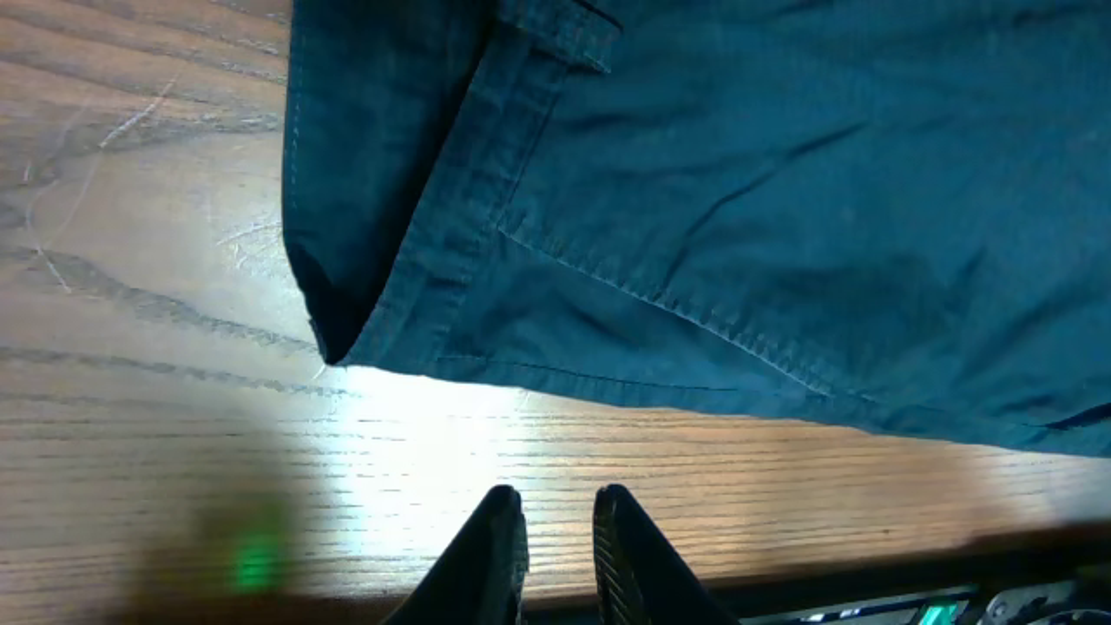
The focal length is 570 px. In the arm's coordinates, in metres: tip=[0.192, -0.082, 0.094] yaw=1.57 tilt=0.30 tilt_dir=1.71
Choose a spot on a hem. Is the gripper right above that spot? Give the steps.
Hem: at (677, 391)
Where the gripper would land: (472, 309)
Gap right in the image: about 0.077 m
Gap up in the image: about -0.045 m
Image right, in the arm's axes = (cos(yaw), sin(yaw)) = (cos(1.57), sin(1.57)) = (0.001, 1.000)
Image up, in the arm's axes = (-sin(yaw), cos(yaw)) = (-1.000, 0.001)
Move = gap right * image right + gap up * image up = 0.077 * (0.001, 1.000) + (-0.045) * (-1.000, 0.001) = (0.045, 0.077) m
Target = tip + move = (0.192, -0.082) + (0.045, 0.077) = (0.237, -0.005) m
Distance to move = sqrt(0.045^2 + 0.077^2) = 0.089 m
Lined up (within 0.02 m)? 0.089 >= 0.02, so no
